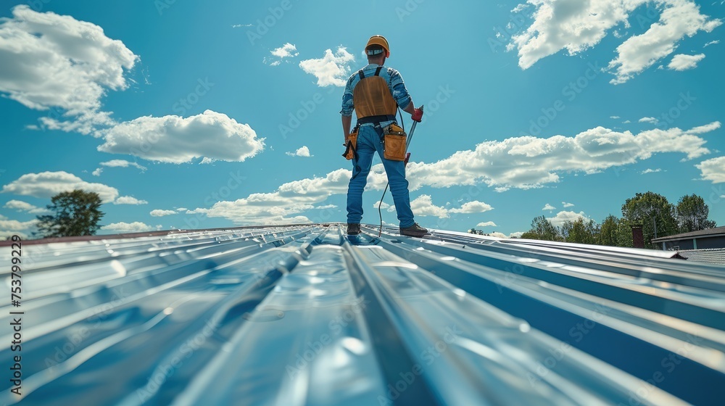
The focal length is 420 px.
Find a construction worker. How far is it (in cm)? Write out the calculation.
Location: (370, 124)
Endpoints: (372, 37), (402, 234)
Size in the image = sqrt((402 - 372)**2 + (234 - 37)**2) = 199 px
True size ~ 180.6 cm
Depth = focal length * true size / size in the image = 420 * 180.6 / 199 = 381.2 cm
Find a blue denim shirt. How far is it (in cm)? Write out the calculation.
Location: (391, 84)
Endpoints: (342, 94), (404, 83)
Size in the image = sqrt((404 - 342)**2 + (94 - 83)**2) = 63 px
True size ~ 56.8 cm
Depth = focal length * true size / size in the image = 420 * 56.8 / 63 = 378.7 cm
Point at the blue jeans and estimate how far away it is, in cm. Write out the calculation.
Location: (361, 178)
Endpoints: (359, 128), (400, 226)
Size in the image = sqrt((400 - 359)**2 + (226 - 128)**2) = 106 px
True size ~ 96.0 cm
Depth = focal length * true size / size in the image = 420 * 96.0 / 106 = 380.4 cm
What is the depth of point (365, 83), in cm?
379.3
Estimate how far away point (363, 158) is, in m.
3.834
